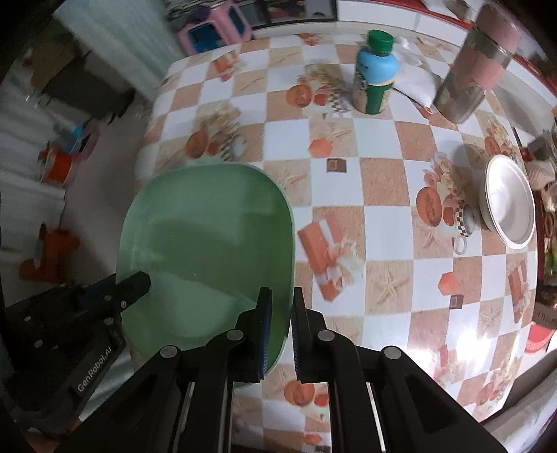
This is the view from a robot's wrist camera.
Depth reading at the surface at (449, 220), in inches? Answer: About 8.4 inches.
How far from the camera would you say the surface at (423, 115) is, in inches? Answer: About 9.1 inches.
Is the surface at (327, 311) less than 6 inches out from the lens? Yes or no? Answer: No.
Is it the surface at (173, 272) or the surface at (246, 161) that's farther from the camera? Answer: The surface at (246, 161).
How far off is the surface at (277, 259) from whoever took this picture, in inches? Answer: About 5.1 inches.
